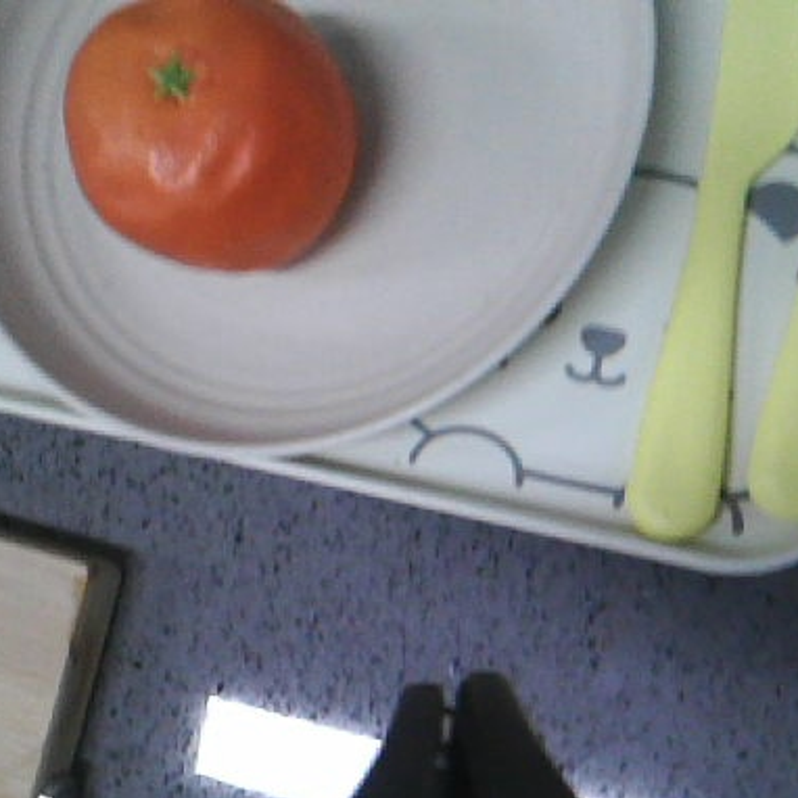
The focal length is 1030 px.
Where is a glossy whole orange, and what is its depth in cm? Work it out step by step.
Pixel: (212, 115)
Edge pixels: (67, 134), (358, 134)
Size in pixels = 358 - 67 = 291 px
True size ~ 7.0 cm
Depth = focal length * true size / size in pixels = 1030 * 7.0 / 291 = 24.8 cm
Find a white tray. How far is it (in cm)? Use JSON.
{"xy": [527, 450], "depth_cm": 27.0}
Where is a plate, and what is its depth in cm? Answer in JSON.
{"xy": [504, 109], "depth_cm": 28.1}
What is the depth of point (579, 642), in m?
0.265
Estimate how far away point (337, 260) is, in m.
0.288
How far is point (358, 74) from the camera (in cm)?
29.2
